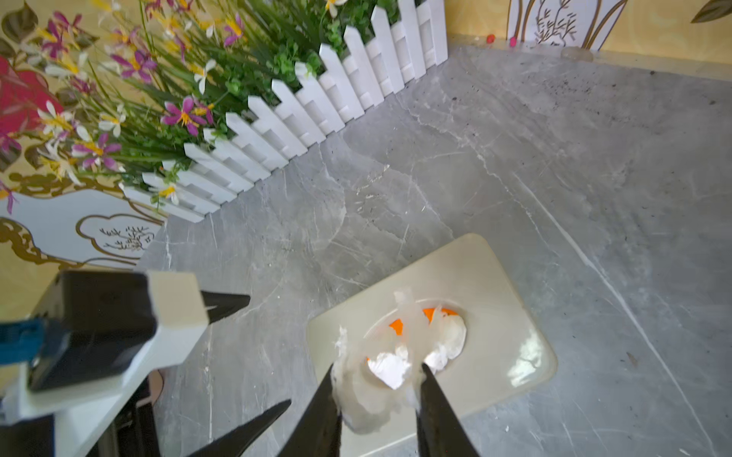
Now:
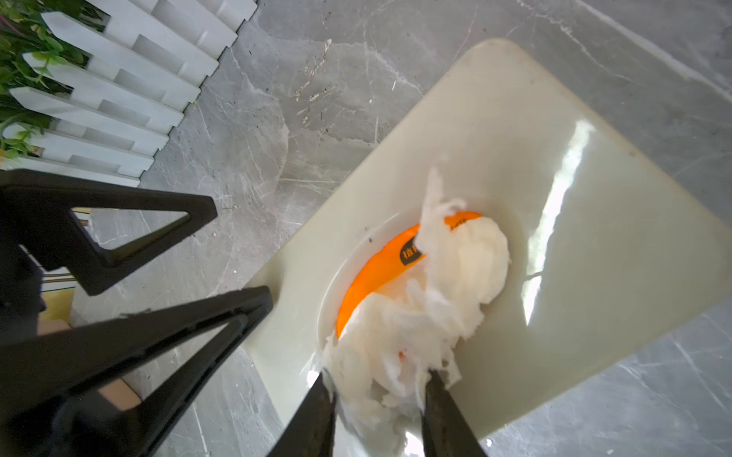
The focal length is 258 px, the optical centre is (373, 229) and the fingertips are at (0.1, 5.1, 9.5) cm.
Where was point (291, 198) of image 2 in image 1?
[336, 257]
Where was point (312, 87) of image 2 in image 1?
[370, 189]
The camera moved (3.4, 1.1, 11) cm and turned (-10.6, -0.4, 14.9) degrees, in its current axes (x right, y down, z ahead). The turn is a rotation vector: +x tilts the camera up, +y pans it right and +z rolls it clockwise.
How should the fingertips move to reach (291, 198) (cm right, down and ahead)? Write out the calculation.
Match in image 1: (336, 257)
Lens distortion: small
Corrected for the turn = (336, 257) rotated by (10.6, 0.4, -14.9) degrees = (340, 218)
Disparity in x = 340 - 291 = 49 px
Pixels from centre = 340 - 373 = -33 px
Depth = (focal length · move right - pixels from centre · move ahead) / disparity = (258 · 3.4 - (-33) · 11) / 49 = (877.2 - (-363)) / 49 = 1240.2 / 49 = 25.3 cm
Right of the camera ≈ -8.1 cm
Down from the camera ≈ -2.8 cm
Offset = (right, down, depth) - fingertips = (-8.1, -2.8, 25.3) - (0.1, 5.1, 9.5) = (-8.2, -7.9, 15.8) cm
Between the fingers? no
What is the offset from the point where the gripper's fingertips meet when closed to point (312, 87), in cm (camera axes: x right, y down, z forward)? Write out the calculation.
Match in image 1: (370, 189)
Lens distortion: small, but non-square pixels can throw off triangulation
Estimated depth ≈ 24.6 cm
Right of the camera ≈ -5.8 cm
Down from the camera ≈ -12.7 cm
Offset = (right, down, depth) - fingertips = (-5.8, -12.7, 24.6) - (0.1, 5.1, 9.5) = (-5.9, -17.8, 15.1) cm
Between the fingers? no
